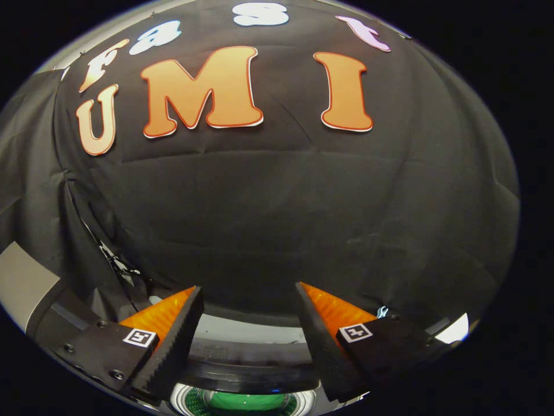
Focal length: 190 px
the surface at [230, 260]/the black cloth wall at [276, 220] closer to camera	The black cloth wall at [276, 220].
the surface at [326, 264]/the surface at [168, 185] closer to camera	The surface at [168, 185].
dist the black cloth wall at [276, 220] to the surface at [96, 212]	977 millimeters.
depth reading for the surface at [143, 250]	783 millimeters.
